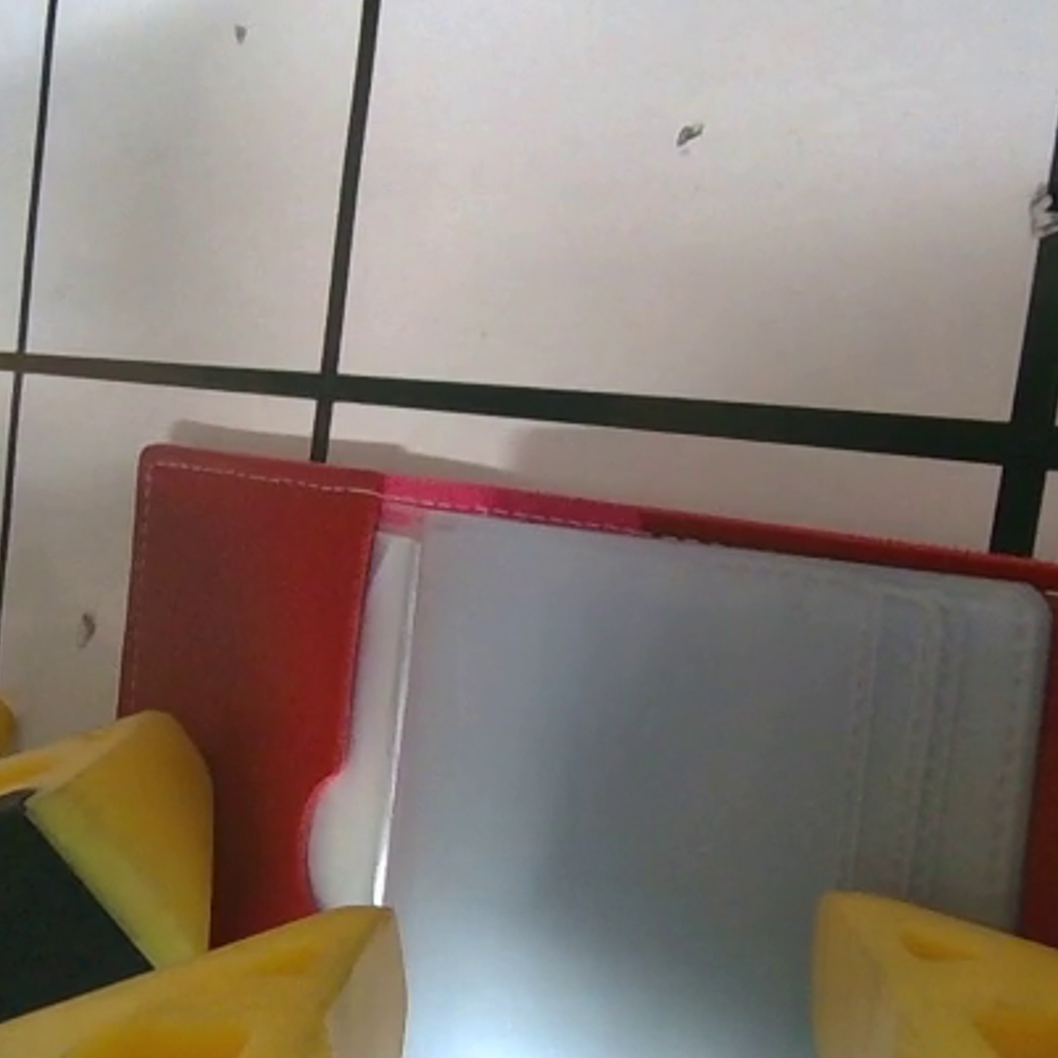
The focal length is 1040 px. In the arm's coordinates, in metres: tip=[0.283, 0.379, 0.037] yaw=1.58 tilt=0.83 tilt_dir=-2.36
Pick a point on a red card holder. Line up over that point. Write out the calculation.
Red card holder: pixel (251, 548)
Spot straight below the gripper: (717, 912)
Gap right in the picture: about -0.076 m
Gap up in the picture: about 0.045 m
Picture right, in the arm's axes = (cos(yaw), sin(yaw)) = (cos(1.58), sin(1.58)) = (-0.009, 1.000)
Picture up, in the arm's axes = (-sin(yaw), cos(yaw)) = (-1.000, -0.009)
Move = gap right * picture right + gap up * picture up = -0.076 * (-0.009, 1.000) + 0.045 * (-1.000, -0.009) = (-0.044, -0.076) m
Target = tip + move = (0.283, 0.379) + (-0.044, -0.076) = (0.239, 0.303) m
Distance to move = sqrt((-0.044)^2 + (-0.076)^2) = 0.088 m
Lined up to begin with (within 0.02 m)? 0.088 >= 0.02, so no
